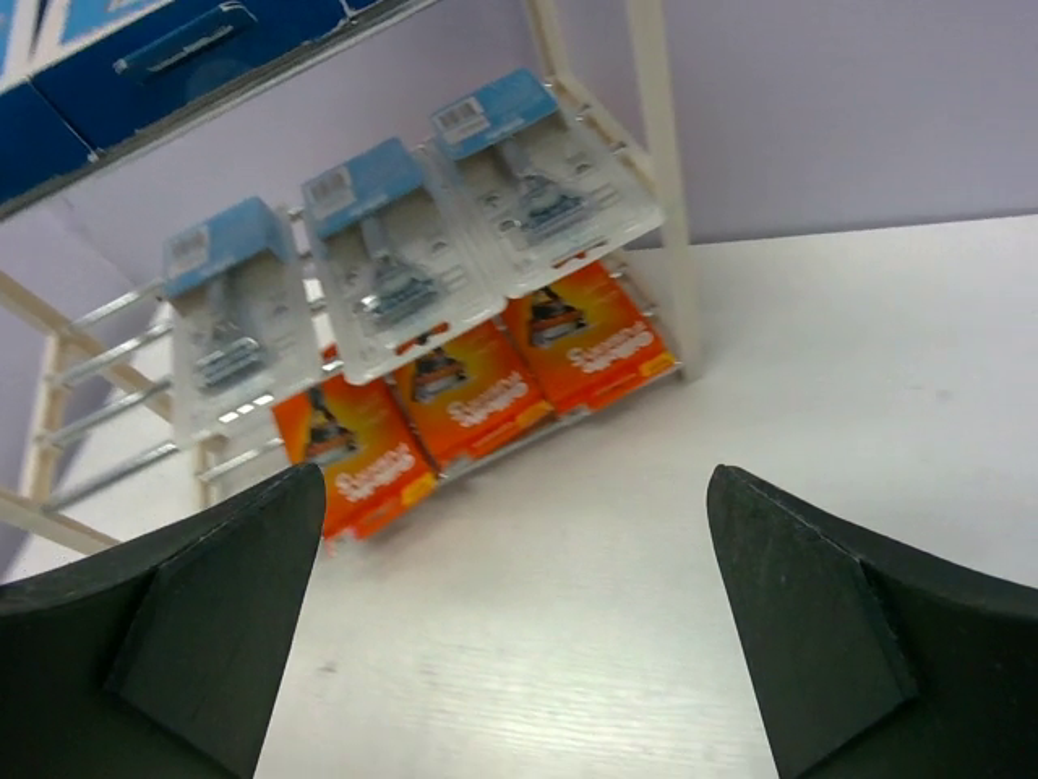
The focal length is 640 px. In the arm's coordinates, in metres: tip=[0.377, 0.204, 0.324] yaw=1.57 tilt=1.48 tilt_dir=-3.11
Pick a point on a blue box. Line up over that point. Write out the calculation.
Blue box: at (117, 64)
Where the gripper would land: (673, 695)
Gap right in the image ≈ -0.133 m
Gap up in the image ≈ 0.161 m
Image right, in the arm's axes = (cos(yaw), sin(yaw)) = (cos(1.57), sin(1.57)) = (0.001, 1.000)
Image up, in the arm's axes = (-sin(yaw), cos(yaw)) = (-1.000, 0.001)
Move = gap right * image right + gap up * image up = -0.133 * (0.001, 1.000) + 0.161 * (-1.000, 0.001) = (-0.161, -0.133) m
Goal = tip + move = (0.377, 0.204) + (-0.161, -0.133) = (0.216, 0.071) m
Length of the move = sqrt((-0.161)^2 + (-0.133)^2) = 0.209 m
Lined up before the move (within 0.02 m)? 0.209 >= 0.02, so no
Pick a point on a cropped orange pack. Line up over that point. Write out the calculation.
Cropped orange pack: at (347, 429)
Where the gripper would land: (673, 695)
Gap right in the image ≈ -0.232 m
Gap up in the image ≈ 0.206 m
Image right, in the arm's axes = (cos(yaw), sin(yaw)) = (cos(1.57), sin(1.57)) = (0.001, 1.000)
Image up, in the arm's axes = (-sin(yaw), cos(yaw)) = (-1.000, 0.001)
Move = gap right * image right + gap up * image up = -0.232 * (0.001, 1.000) + 0.206 * (-1.000, 0.001) = (-0.206, -0.232) m
Goal = tip + move = (0.377, 0.204) + (-0.206, -0.232) = (0.171, -0.028) m
Length of the move = sqrt((-0.206)^2 + (-0.232)^2) = 0.310 m
Lined up before the move (within 0.02 m)? 0.310 >= 0.02, so no
